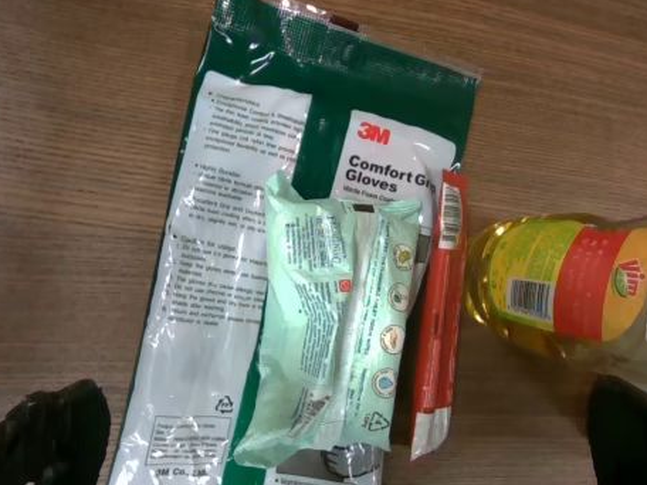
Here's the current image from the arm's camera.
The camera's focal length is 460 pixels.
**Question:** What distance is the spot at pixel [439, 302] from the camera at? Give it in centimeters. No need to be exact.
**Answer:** 23 cm

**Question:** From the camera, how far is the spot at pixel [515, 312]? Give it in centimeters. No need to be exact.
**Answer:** 20 cm

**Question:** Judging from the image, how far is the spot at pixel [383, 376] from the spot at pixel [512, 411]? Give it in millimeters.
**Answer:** 110 mm

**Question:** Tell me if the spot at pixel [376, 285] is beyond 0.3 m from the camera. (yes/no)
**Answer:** no

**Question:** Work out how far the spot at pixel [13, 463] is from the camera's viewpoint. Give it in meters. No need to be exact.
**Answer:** 0.07 m

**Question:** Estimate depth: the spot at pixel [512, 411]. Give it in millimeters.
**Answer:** 258 mm

